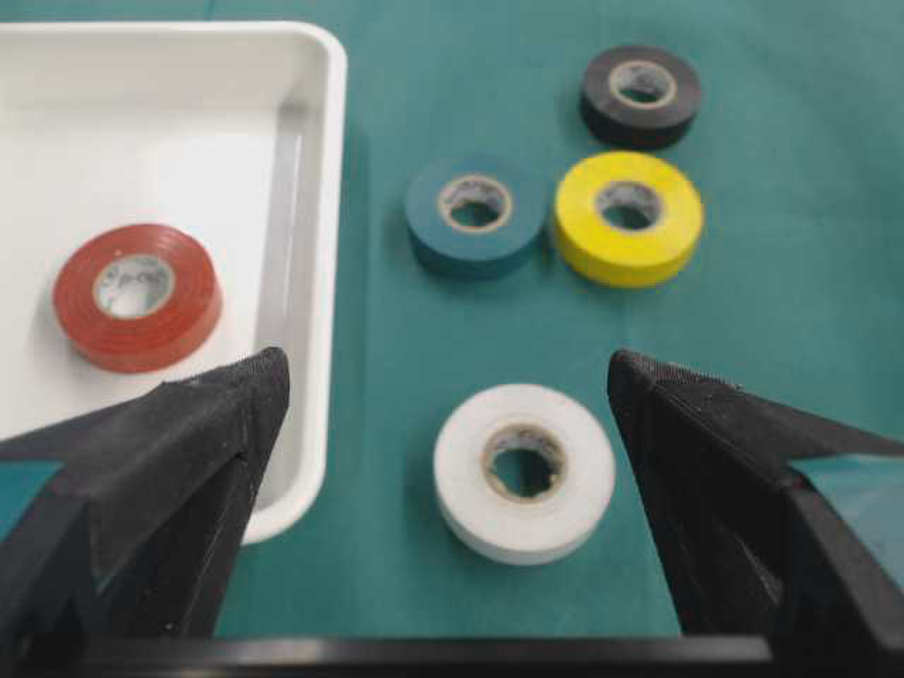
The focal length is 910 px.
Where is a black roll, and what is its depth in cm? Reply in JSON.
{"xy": [641, 91], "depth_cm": 52.8}
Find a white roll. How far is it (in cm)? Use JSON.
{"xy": [513, 528], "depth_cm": 37.4}
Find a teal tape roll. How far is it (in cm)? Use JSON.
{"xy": [459, 247], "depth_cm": 45.1}
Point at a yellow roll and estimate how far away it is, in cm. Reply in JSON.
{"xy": [616, 254], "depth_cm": 45.0}
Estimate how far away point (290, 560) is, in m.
0.39
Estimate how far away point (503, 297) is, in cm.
45.9
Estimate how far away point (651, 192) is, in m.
0.47
